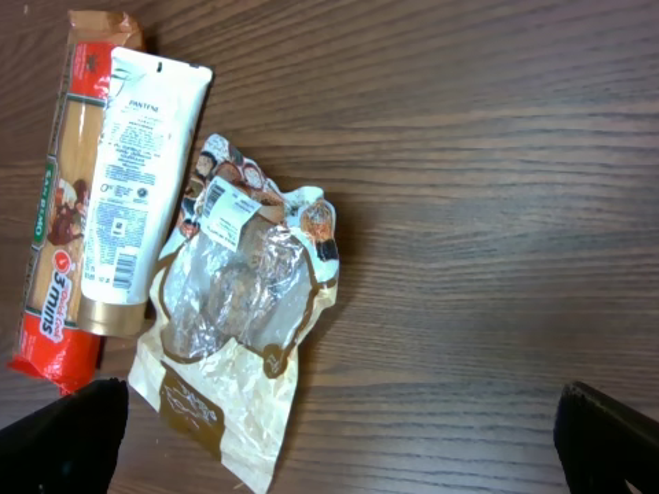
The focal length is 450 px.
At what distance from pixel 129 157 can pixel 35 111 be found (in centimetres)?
17.3

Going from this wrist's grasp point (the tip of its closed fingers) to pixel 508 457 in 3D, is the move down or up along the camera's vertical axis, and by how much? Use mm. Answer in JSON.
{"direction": "down", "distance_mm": 91}

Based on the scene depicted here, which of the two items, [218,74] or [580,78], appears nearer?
[580,78]

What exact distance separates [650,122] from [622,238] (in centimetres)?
6.2

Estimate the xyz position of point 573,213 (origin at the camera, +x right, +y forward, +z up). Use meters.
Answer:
(0.137, 0.246, 0.019)

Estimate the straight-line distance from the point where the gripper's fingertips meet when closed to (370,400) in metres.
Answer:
0.214

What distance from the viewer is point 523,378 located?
258 mm

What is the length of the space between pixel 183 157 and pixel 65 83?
0.425 feet

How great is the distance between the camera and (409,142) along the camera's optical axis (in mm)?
282

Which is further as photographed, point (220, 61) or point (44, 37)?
point (44, 37)

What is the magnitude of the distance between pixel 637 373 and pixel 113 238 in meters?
0.349

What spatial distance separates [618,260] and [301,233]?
177mm

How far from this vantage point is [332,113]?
0.303 metres

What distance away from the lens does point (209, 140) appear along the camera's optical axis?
1.054 feet

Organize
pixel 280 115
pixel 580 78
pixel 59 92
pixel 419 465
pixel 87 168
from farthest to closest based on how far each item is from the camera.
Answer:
pixel 59 92
pixel 87 168
pixel 280 115
pixel 419 465
pixel 580 78

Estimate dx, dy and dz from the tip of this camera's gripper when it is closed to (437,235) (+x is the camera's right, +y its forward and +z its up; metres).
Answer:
(0.066, 0.182, 0.042)

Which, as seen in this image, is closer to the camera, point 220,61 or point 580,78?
point 580,78

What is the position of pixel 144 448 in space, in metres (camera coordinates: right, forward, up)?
(-0.156, 0.378, -0.170)

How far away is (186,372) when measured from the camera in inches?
13.22

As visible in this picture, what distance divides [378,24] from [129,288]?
0.259 metres

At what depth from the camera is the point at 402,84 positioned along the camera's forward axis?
283 millimetres

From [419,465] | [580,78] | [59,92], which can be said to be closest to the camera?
[580,78]

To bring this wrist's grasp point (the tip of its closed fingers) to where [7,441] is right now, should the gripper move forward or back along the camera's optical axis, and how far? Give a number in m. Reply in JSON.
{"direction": "back", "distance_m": 0.028}

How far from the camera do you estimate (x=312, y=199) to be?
0.879ft

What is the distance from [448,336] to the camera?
10.83 inches

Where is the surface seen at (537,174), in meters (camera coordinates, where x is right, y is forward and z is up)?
(0.120, 0.253, 0.042)

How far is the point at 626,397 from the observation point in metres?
0.238
